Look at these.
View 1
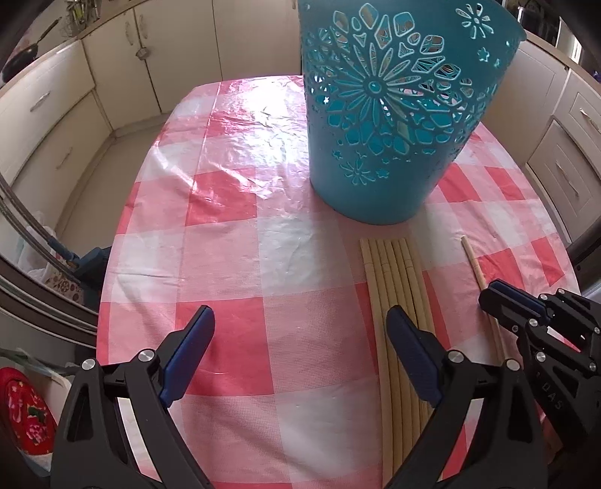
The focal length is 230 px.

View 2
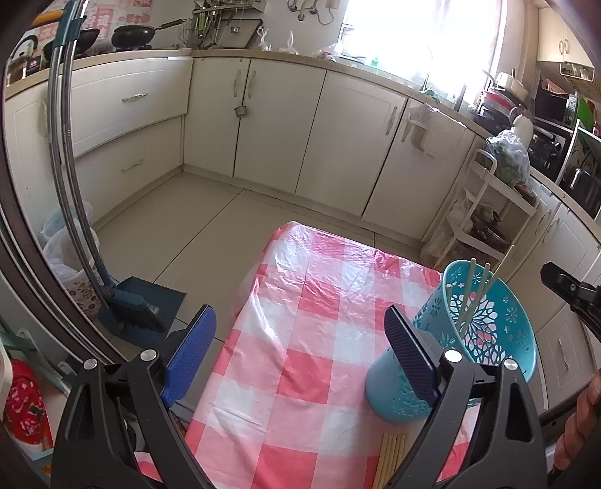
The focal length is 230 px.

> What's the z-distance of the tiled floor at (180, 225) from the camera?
947 mm
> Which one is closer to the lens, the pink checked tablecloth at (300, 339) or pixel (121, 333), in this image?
the pink checked tablecloth at (300, 339)
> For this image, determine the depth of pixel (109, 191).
753 mm
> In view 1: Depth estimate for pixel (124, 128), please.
910 mm
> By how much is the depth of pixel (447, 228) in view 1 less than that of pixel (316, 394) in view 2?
45 mm
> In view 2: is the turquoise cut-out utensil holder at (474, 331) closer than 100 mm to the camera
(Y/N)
N
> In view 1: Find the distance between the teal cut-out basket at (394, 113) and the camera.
83 mm
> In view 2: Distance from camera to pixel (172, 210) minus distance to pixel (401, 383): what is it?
849 mm
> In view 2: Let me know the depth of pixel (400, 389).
161 mm
